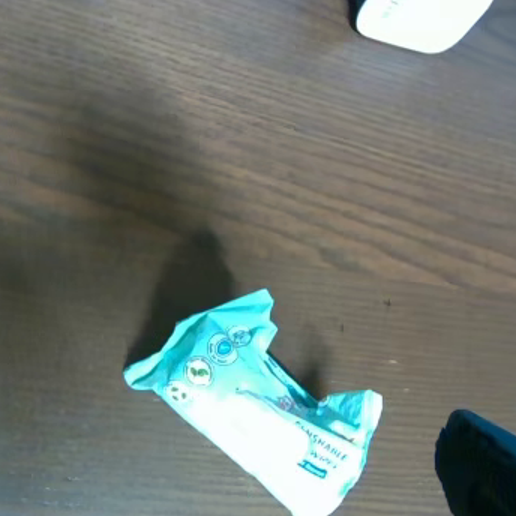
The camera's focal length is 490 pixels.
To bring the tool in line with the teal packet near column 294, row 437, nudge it right.
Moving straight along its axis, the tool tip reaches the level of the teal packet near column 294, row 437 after 8.6cm.
